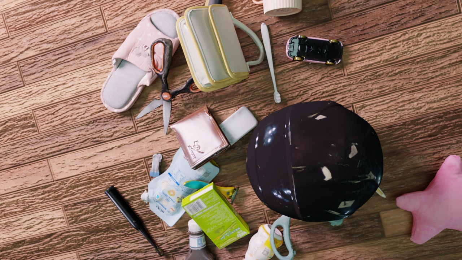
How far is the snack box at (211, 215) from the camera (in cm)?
75.5
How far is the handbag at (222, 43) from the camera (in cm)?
68.4
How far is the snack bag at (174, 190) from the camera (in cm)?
77.9
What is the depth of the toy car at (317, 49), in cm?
71.1
